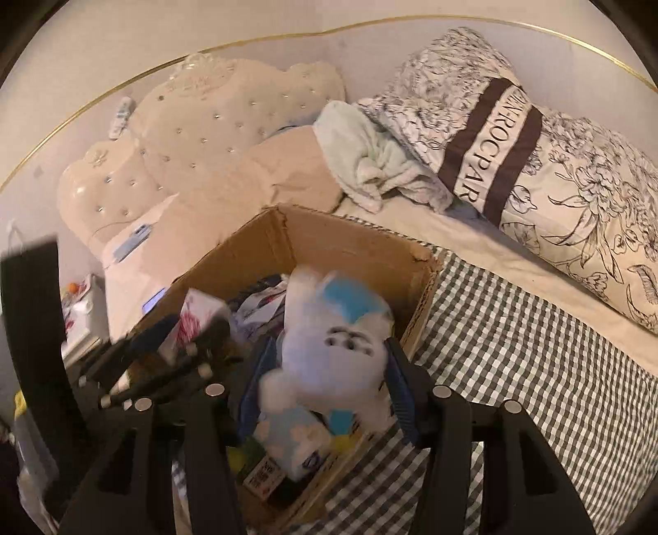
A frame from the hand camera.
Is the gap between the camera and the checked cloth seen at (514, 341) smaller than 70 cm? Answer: Yes.
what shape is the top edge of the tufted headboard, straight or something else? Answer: curvy and scalloped
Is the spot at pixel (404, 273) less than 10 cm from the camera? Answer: No.
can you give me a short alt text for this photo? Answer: a robot gripper holds a white and blue plush toy over an open box on a bed.
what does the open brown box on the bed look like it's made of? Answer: it looks like it's made of cardboard.
